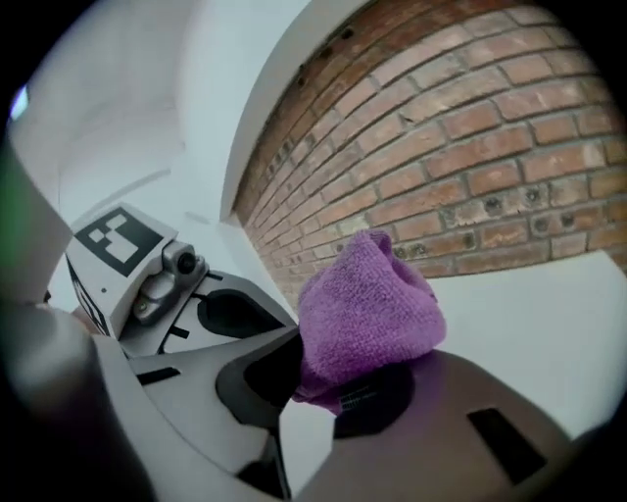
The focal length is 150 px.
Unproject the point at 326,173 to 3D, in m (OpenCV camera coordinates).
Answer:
(0.028, -0.242, 0.413)

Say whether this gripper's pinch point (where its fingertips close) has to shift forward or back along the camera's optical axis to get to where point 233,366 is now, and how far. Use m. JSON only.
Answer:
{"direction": "back", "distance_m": 0.059}

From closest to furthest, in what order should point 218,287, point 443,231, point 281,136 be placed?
1. point 218,287
2. point 443,231
3. point 281,136

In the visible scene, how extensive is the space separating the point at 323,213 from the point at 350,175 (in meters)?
0.161

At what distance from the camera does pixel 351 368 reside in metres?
0.067

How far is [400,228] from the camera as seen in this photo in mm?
347

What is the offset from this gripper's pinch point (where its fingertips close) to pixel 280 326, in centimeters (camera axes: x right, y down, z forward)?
(-2.4, 0.9, 1.0)

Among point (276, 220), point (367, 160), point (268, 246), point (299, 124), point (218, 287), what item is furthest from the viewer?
point (268, 246)

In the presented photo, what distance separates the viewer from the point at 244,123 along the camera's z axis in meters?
0.356

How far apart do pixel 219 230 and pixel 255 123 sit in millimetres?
928

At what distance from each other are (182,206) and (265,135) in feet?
3.306

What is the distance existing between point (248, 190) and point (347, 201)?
0.655m

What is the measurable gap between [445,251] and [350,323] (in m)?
0.361

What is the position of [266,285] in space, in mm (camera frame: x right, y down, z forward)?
(-422, 271, 1191)

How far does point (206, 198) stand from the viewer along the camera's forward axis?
0.808 meters

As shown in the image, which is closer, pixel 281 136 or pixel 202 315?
pixel 202 315

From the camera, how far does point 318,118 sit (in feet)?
1.090

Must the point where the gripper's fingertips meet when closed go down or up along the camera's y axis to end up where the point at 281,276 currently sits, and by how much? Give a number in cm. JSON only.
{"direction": "down", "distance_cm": 10.8}

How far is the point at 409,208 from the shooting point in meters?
0.307

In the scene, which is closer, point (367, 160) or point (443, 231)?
point (443, 231)

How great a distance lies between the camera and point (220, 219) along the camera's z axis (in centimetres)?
101.8

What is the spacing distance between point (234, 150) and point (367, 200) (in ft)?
1.728

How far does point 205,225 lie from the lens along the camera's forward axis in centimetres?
101.2

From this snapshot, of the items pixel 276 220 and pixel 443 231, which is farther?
pixel 276 220

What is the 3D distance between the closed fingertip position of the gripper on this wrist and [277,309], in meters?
0.038

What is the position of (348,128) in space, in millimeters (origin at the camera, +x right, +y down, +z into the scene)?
(78, -313, 304)

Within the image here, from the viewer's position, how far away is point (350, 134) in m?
0.310
